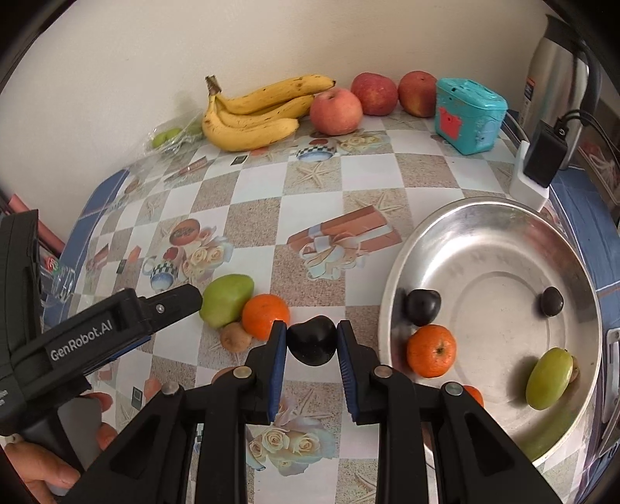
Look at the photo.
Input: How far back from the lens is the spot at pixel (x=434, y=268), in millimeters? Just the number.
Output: 179
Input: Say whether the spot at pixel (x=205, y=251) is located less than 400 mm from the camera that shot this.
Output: yes
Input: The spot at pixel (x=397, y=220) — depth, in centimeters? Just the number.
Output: 21
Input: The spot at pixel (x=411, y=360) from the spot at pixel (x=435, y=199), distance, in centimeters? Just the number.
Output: 16
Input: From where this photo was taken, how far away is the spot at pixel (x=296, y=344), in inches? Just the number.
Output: 4
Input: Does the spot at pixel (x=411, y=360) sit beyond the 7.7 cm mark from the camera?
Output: yes
